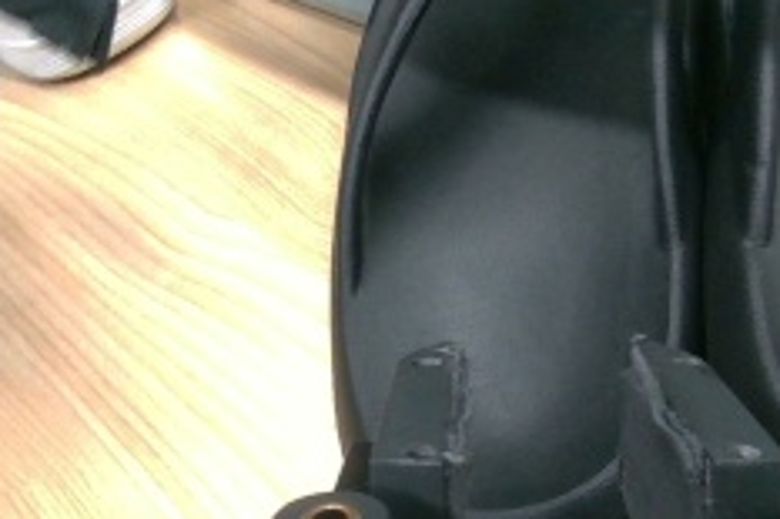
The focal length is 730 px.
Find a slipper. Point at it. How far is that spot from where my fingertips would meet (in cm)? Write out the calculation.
Where the fingertips would meet: pixel (544, 420), depth ≈ 11.2 cm
Slipper: pixel (517, 212), depth ≈ 18.1 cm
Forward = object depth - fingertip depth = 18.1 - 11.2 = 6.9 cm
Right of the fingertips ≈ -0.1 cm
Down from the fingertips ≈ -4.7 cm
Total distance = sqrt(forward^2 + right^2 + down^2) = sqrt(6.9^2 + (-0.1)^2 + (-4.7)^2) = 8.3 cm
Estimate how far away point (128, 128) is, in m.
0.301
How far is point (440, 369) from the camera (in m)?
0.095
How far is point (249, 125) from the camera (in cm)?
28.3
